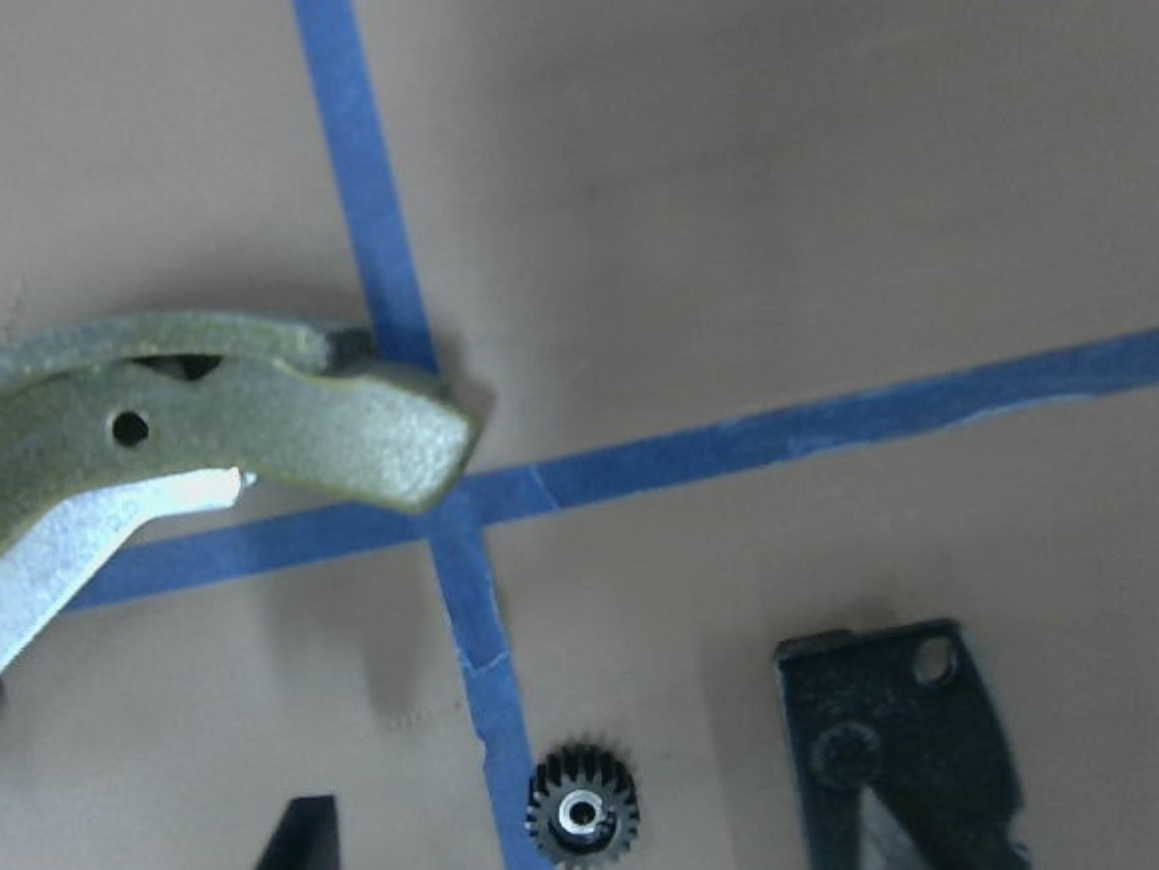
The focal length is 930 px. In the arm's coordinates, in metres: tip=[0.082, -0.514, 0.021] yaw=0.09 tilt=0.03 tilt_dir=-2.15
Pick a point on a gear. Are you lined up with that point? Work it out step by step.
Gear: at (582, 802)
Spot straight below the gripper: (590, 773)
Gap right in the picture ≈ -0.002 m
Gap up in the picture ≈ -0.006 m
Picture right, in the arm's axes = (cos(yaw), sin(yaw)) = (cos(0.09), sin(0.09)) = (0.996, 0.090)
Picture up, in the arm's axes = (-sin(yaw), cos(yaw)) = (-0.090, 0.996)
Move = gap right * picture right + gap up * picture up = -0.002 * (0.996, 0.090) + (-0.006) * (-0.090, 0.996) = (-0.001, -0.006) m
New position = tip + move = (0.082, -0.514) + (-0.001, -0.006) = (0.081, -0.520) m
Distance to move = sqrt((-0.001)^2 + (-0.006)^2) = 0.006 m
Lined up (within 0.02 m)? 0.006 < 0.02, so yes
